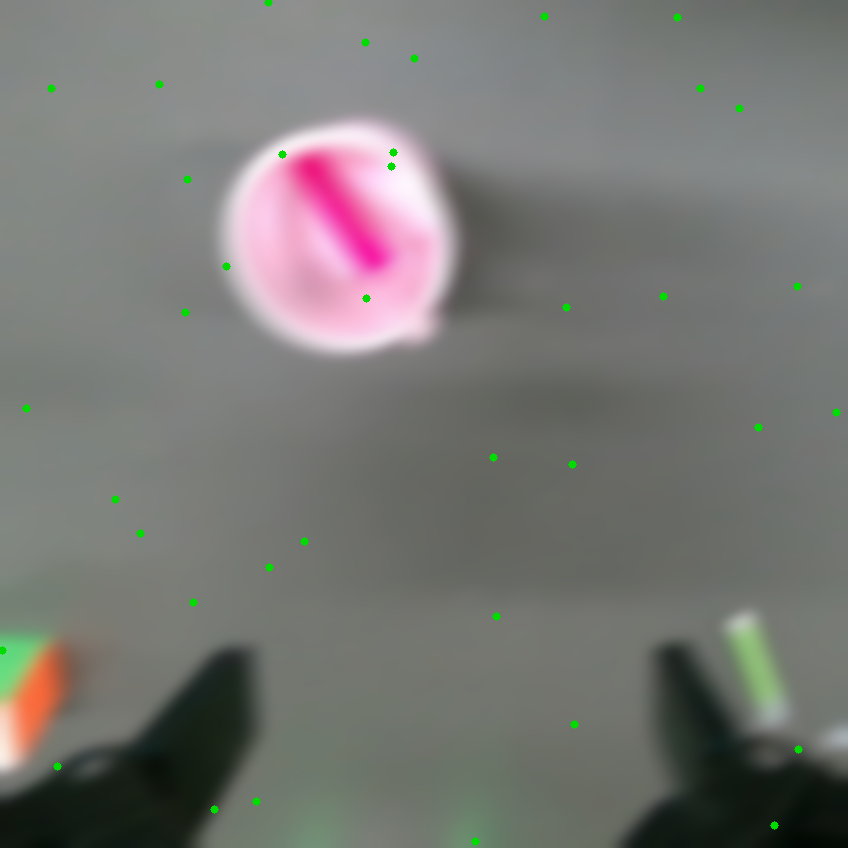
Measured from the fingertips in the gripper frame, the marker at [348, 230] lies 5.8cm left, 14.0cm up and 15.7cm forward.
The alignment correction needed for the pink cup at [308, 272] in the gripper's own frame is 8.8cm left and 12.6cm up.
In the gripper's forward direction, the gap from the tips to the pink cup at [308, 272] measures 19.6cm.
